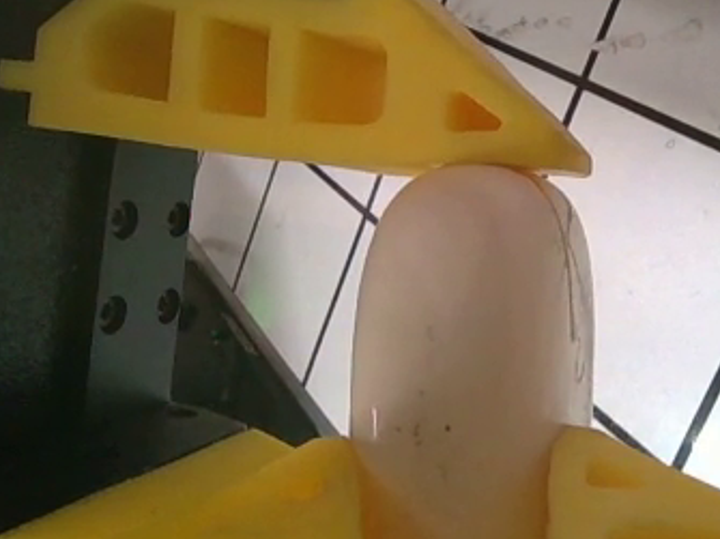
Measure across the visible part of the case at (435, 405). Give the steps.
True size ~ 2.7 cm
Edges: (350, 403), (593, 410)
Apparent size = sqrt((593 - 350)**2 + (410 - 403)**2) = 243 px
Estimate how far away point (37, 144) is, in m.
0.124
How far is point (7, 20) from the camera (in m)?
0.097
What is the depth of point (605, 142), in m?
0.305
